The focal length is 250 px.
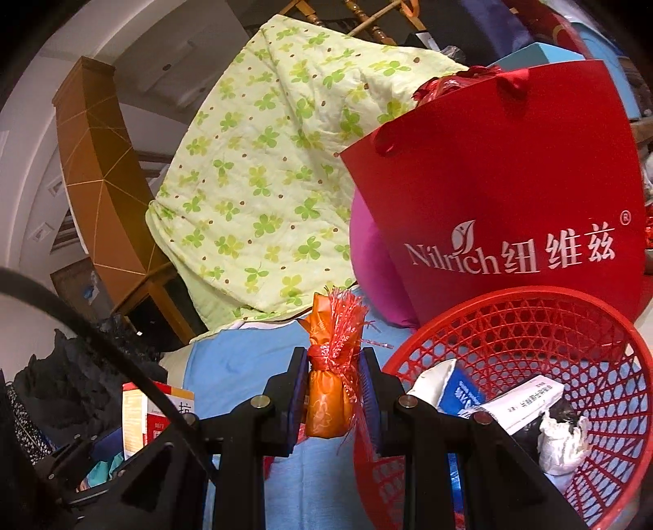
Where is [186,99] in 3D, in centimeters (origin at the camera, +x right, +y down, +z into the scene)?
(-190.0, -246.9, 217.8)

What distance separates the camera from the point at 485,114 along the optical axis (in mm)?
122

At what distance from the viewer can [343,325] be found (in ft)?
0.35

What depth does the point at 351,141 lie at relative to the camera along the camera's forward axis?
2.140 feet

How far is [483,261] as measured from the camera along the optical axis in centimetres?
21.1

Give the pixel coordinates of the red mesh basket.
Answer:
(510,302)

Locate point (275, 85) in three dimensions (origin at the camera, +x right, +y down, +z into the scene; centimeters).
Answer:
(-25.0, -91.2, 83.9)

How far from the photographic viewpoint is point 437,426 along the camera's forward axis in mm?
61

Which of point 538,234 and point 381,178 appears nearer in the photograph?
point 538,234

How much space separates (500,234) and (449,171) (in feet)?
0.23

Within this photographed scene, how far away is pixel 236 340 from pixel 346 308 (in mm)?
742

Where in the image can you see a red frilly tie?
(329, 391)

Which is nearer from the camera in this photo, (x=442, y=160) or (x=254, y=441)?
(x=254, y=441)

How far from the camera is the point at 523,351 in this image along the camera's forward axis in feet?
0.66

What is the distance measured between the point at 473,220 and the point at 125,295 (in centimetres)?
139.9

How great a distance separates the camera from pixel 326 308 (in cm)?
11.3

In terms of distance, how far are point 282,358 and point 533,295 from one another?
56.7 cm

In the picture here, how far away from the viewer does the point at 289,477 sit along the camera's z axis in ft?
0.90

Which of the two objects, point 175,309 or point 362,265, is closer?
point 362,265
